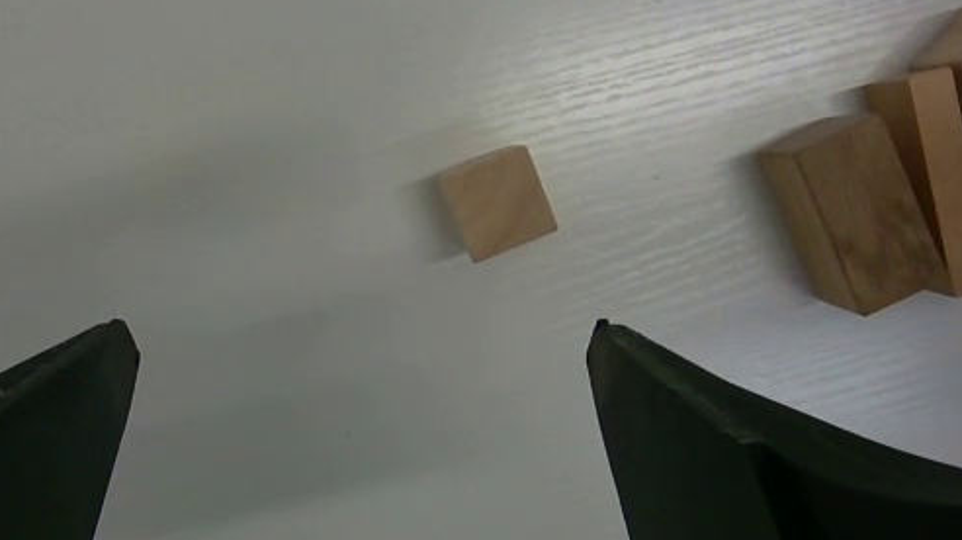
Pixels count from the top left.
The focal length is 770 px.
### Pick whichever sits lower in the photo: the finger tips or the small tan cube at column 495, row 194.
the finger tips

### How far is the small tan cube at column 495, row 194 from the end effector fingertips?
0.109 meters

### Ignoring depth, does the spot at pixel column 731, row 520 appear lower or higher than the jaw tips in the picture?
lower

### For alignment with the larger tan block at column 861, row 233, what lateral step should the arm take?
right by 0.158 meters

